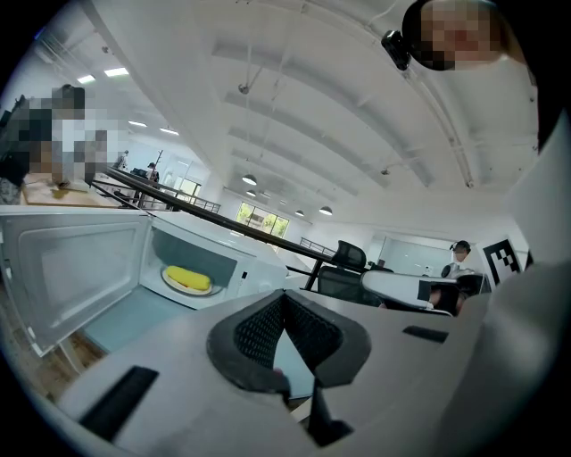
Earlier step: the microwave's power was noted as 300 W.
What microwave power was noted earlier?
The power noted earlier was 300 W.

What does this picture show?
It shows a wrist or hand-held gripper's view of an open white microwave holding a yellow item on a plate, in a bright office.

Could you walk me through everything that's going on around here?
A dark gripper on a pale mount is in front of an open white microwave with a yellow item on a plate inside. Behind it is a bright, white open-plan office with desks, black chairs and a few people. The ceiling is white with exposed pipes and hanging lamps, and a window shows greenery outside.

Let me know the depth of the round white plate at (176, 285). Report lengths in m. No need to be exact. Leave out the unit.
0.3

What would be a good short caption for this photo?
Gripper facing an open microwave in an office

